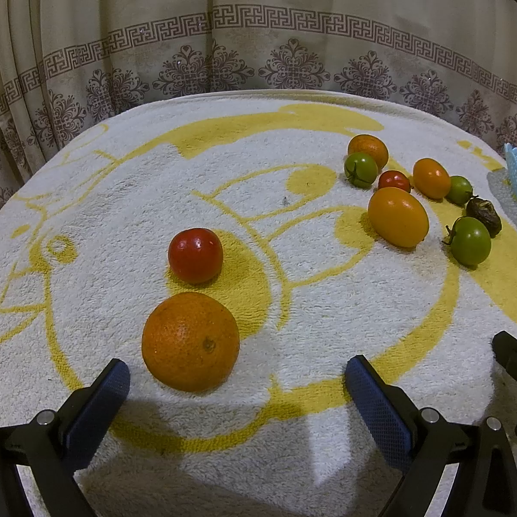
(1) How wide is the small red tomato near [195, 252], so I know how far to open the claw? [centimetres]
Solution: From the image, the width of the small red tomato near [195, 252] is estimated at 3 cm.
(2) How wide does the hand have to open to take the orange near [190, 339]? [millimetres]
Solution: Side to side, the width of the orange near [190, 339] is about 36 mm.
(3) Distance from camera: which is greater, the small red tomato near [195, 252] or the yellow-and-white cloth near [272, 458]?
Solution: Between the small red tomato near [195, 252] and the yellow-and-white cloth near [272, 458], the more distant from the lens is the small red tomato.
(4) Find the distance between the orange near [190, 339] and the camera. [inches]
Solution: The orange near [190, 339] is at a depth of 3 in.
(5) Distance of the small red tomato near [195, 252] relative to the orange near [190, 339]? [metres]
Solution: The real-world distance between the orange near [190, 339] and the small red tomato near [195, 252] is approximately 0.05 m.
